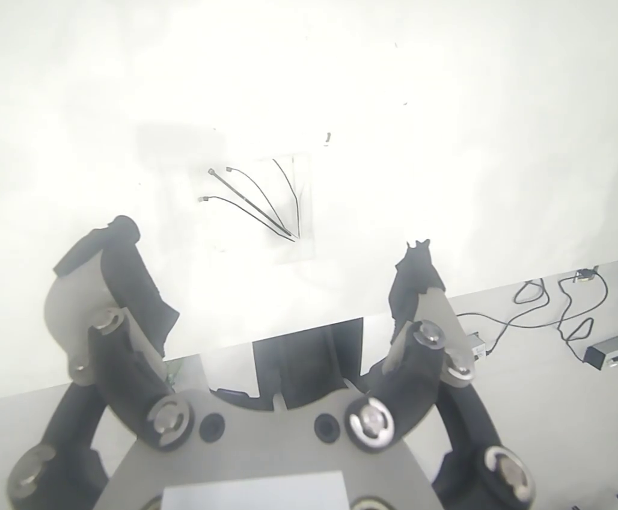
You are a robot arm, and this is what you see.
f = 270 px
Find the real distance, not the image one, between the table at pixel <445, 72> and the spot at pixel <339, 64>. 10.1cm
distance camera the table at pixel <445, 72> 24.8cm
In terms of depth, which comes first from the camera: the spot at pixel <436, 260> or the spot at pixel <572, 400>? the spot at pixel <436, 260>
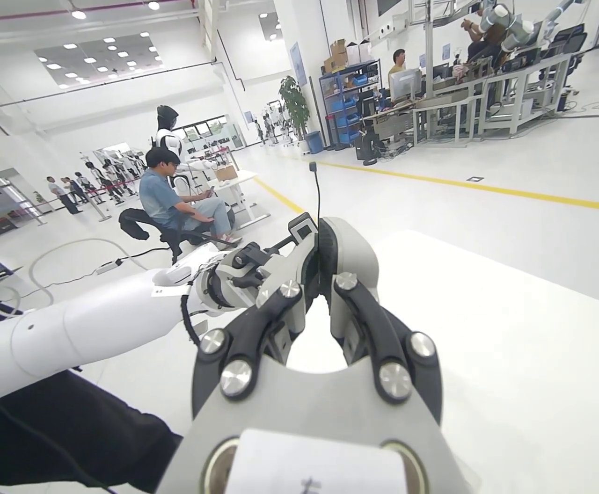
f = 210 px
Find the real distance, not the image one, between the spot at pixel <73, 196> and the spot at pixel <538, 129>. 891.9cm
distance camera the spot at pixel <485, 165> 254.2cm
In terms of depth, which comes first from the camera: the spot at pixel <538, 129> or the spot at pixel <512, 441>? the spot at pixel <512, 441>
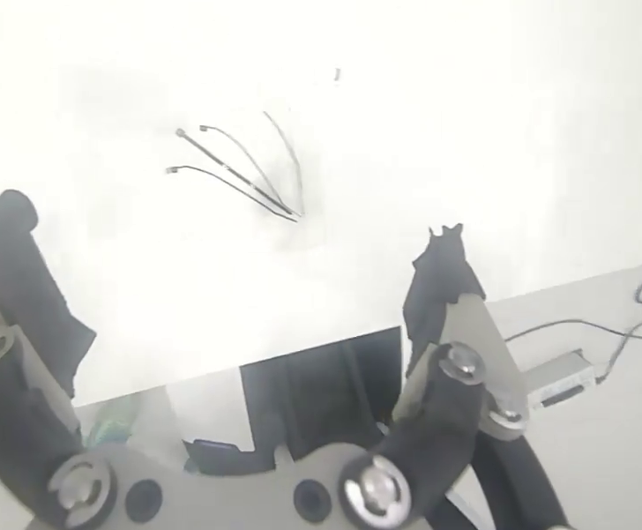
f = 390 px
Find the real distance, not the image one, between the spot at pixel <68, 245> and the spot at pixel <605, 392>. 191.2cm
distance camera the spot at pixel <26, 119> 19.6cm
In terms of depth, which comes first from the camera: the spot at pixel <439, 351> or the spot at pixel <227, 104>? the spot at pixel <439, 351>
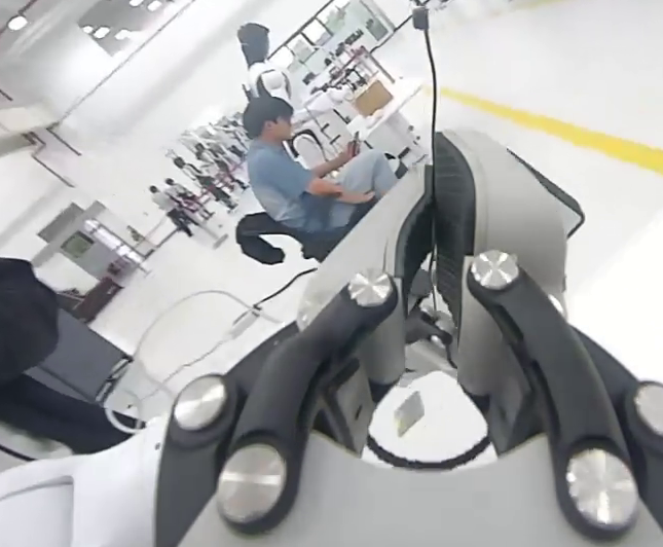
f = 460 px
Find the real distance, not the image one, between the spot at pixel <591, 171> and the spot at pixel <634, 31>. 127.9cm
distance camera the spot at pixel <108, 137> 660.3cm
In terms of depth, which comes first from the camera: the spot at pixel <486, 230> or the spot at pixel <650, 194>? the spot at pixel <486, 230>
